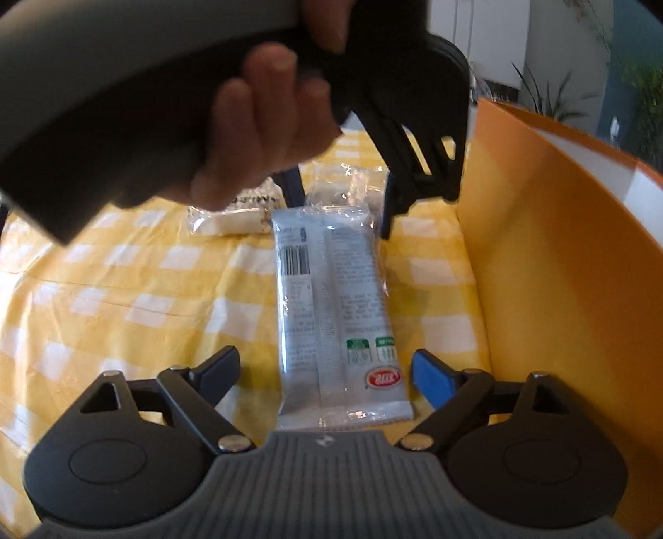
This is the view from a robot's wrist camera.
Question: Report the depth value at the long grey bar packet seen at [336, 307]. (in meters)
Answer: About 0.169 meters

Question: Tell me the distance from the viewpoint to the surface at [335, 414]. (in meters)
Answer: About 0.142 meters

Question: I wonder if the surface at [349, 338] is further away from the camera than the surface at [579, 330]. True or false?
Answer: True

